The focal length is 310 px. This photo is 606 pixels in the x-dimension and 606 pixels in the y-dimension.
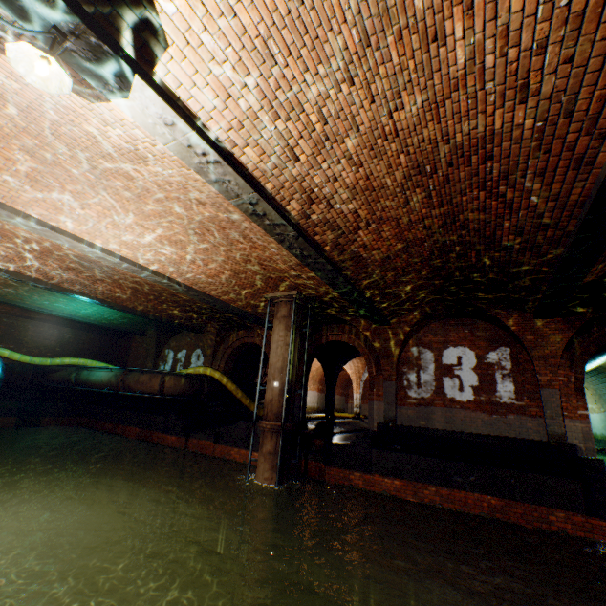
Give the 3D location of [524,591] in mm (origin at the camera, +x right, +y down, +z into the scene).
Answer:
(5199, 6765, 7164)

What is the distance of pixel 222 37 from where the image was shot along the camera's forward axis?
3.08 m

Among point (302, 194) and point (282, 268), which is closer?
point (302, 194)

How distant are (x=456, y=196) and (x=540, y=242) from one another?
2.18 m

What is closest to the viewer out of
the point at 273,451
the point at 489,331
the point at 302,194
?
the point at 302,194

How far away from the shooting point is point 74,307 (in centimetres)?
1489

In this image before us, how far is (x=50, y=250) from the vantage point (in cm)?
890

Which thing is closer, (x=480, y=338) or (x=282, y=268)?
(x=282, y=268)

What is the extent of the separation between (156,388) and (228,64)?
1319 centimetres

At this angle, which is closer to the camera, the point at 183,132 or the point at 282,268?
the point at 183,132

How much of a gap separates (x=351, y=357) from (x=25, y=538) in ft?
57.1

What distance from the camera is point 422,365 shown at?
11.8 metres

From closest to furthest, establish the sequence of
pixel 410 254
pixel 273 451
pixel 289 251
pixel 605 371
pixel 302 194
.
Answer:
pixel 302 194 < pixel 289 251 < pixel 410 254 < pixel 273 451 < pixel 605 371

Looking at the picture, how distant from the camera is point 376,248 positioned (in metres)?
6.97

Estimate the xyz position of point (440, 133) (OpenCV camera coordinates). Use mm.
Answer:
(1823, -2255, 4068)

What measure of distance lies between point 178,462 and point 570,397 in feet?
48.6

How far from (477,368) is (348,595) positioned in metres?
8.12

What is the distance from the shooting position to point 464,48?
308 cm

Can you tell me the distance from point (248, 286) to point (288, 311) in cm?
162

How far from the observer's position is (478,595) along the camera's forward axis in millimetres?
7514

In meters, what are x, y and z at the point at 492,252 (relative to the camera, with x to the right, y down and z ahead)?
(4.18, -1.11, 6.74)

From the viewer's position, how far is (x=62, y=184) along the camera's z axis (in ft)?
18.9

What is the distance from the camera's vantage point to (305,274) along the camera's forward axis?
334 inches
